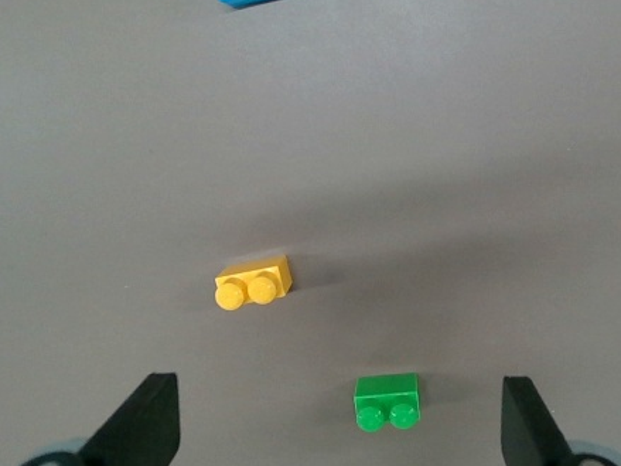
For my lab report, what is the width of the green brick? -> 1.7 inches
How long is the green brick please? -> 2.4 inches
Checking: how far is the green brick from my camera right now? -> 21.1 inches
